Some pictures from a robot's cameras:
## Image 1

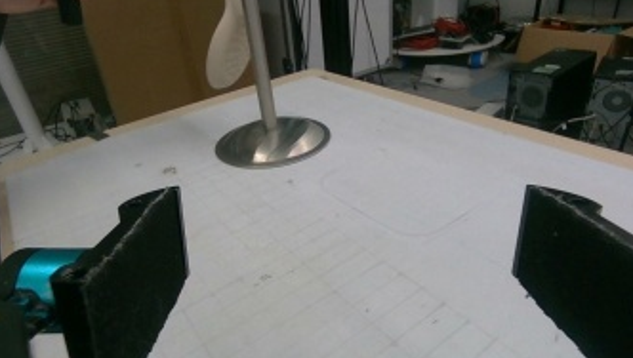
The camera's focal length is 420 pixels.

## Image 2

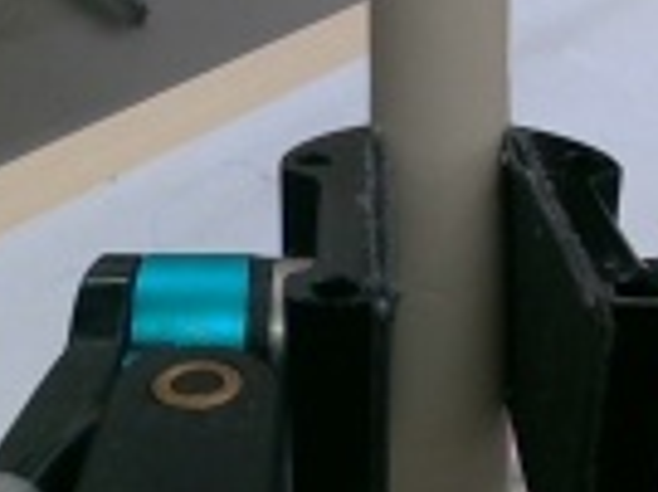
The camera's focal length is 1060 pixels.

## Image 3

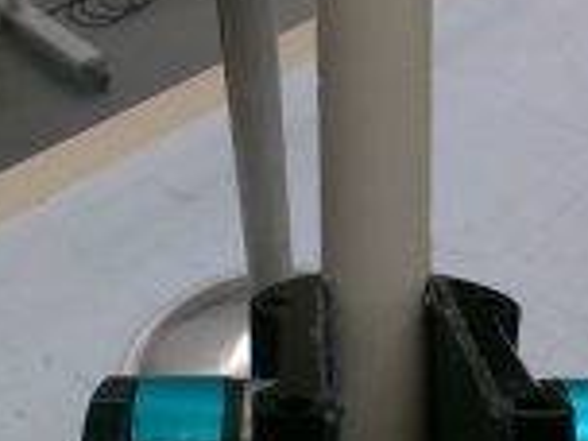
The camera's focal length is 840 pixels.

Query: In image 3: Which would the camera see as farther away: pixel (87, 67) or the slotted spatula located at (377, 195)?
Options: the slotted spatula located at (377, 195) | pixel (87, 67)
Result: pixel (87, 67)
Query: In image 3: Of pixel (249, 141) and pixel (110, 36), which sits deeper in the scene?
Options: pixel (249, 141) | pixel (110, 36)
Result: pixel (110, 36)
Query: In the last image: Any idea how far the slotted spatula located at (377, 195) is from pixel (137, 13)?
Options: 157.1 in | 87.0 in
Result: 87.0 in
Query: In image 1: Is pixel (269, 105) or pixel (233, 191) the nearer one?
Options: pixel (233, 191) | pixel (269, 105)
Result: pixel (233, 191)
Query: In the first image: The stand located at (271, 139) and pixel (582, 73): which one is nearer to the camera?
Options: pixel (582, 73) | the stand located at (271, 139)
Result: the stand located at (271, 139)
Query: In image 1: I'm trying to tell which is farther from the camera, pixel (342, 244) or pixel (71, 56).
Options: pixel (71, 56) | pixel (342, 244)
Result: pixel (71, 56)
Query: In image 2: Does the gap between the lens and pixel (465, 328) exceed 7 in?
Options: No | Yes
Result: No
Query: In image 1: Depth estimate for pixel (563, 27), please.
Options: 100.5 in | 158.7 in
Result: 100.5 in
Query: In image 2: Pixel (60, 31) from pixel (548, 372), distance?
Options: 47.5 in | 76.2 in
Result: 76.2 in
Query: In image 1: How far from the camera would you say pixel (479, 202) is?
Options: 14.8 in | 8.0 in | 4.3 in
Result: 14.8 in
